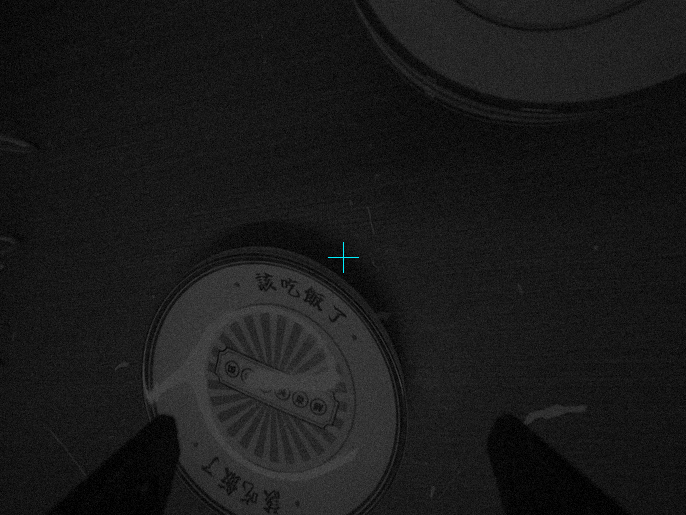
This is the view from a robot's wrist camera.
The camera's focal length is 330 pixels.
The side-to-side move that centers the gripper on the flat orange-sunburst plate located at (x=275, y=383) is 4.2 cm left.
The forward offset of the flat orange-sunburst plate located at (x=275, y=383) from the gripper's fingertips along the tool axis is 8.7 cm.
